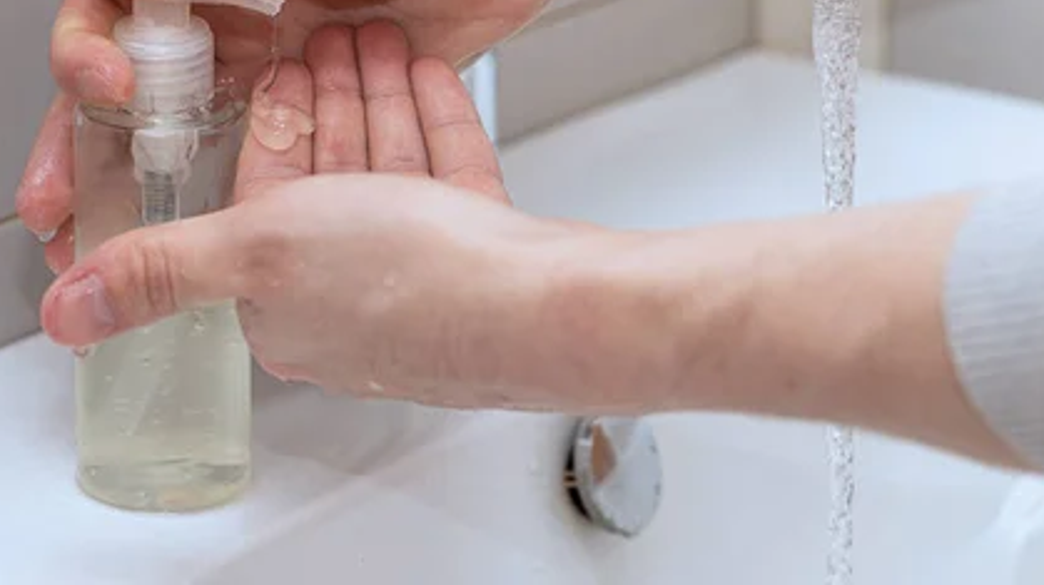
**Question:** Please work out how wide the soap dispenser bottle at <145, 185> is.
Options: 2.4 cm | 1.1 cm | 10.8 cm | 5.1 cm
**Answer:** 5.1 cm

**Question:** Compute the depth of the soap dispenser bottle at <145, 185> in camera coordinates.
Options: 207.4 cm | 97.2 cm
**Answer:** 97.2 cm

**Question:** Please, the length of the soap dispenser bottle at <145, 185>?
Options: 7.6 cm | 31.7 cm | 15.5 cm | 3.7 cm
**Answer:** 15.5 cm

